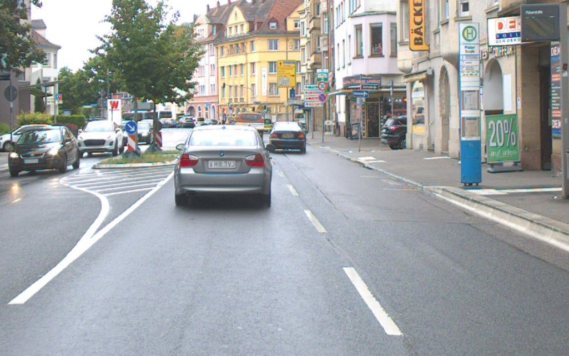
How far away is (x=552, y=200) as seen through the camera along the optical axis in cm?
1586

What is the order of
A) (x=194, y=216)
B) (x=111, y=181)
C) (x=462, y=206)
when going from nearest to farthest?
(x=194, y=216)
(x=462, y=206)
(x=111, y=181)

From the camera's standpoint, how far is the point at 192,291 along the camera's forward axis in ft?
26.7

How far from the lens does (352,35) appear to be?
2238 inches

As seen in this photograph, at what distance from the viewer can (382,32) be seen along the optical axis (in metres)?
55.3

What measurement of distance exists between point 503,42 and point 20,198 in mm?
12608

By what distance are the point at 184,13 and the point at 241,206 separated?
53.4 ft

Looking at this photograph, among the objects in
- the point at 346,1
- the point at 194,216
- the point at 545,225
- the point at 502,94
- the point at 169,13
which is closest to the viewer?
the point at 545,225

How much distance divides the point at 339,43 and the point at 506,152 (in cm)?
4785

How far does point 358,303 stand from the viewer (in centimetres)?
781

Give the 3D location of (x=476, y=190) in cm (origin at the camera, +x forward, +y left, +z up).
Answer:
(1834, -388, -23)

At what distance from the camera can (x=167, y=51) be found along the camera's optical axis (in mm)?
30611

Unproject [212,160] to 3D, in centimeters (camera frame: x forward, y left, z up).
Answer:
(1502, 120, 29)

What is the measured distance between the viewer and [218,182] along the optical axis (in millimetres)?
14971

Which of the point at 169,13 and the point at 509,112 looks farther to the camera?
the point at 169,13

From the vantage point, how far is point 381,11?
183 feet

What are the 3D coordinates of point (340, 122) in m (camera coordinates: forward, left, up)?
(71.98, -4.44, 4.24)

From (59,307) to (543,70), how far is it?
65.6 feet

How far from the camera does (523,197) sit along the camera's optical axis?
660 inches

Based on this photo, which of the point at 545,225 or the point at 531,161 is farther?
the point at 531,161

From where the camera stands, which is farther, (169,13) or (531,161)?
(169,13)

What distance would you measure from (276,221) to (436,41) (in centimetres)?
2328

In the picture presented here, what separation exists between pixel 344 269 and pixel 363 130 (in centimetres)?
4842
